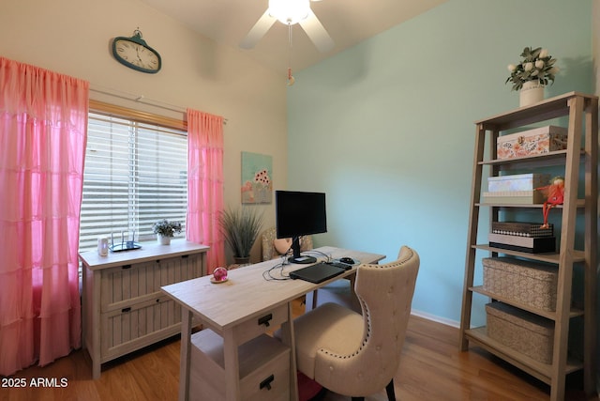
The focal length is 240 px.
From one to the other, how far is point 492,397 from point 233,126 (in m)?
3.17

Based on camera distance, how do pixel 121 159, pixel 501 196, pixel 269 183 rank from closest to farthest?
1. pixel 501 196
2. pixel 121 159
3. pixel 269 183

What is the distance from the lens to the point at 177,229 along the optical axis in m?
2.25

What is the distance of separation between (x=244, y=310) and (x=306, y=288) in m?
0.36

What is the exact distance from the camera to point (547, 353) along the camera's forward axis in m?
1.47

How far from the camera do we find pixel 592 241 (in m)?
1.42

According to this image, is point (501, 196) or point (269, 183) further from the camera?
point (269, 183)

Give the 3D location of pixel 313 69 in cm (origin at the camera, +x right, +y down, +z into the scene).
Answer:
(18, -172, 323)

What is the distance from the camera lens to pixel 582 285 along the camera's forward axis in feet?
5.38

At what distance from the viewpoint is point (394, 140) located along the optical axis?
254cm

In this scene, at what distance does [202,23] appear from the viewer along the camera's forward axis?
246 centimetres

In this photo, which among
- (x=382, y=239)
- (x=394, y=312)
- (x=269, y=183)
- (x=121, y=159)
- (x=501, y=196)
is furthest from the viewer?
(x=269, y=183)

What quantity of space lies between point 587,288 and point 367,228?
5.32 feet

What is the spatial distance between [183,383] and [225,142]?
2279mm

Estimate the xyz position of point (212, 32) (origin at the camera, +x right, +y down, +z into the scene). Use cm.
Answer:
(-93, -177, 259)

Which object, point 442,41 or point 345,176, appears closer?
point 442,41

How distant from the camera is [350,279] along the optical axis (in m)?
1.81

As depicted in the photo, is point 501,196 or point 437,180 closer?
point 501,196

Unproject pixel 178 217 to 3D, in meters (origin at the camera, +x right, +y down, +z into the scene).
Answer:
(-1.28, 0.18, 2.59)

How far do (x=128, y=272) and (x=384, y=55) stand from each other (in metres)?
3.07

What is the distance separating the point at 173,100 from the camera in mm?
2408

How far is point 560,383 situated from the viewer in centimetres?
134

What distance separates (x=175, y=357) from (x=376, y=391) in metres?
1.49
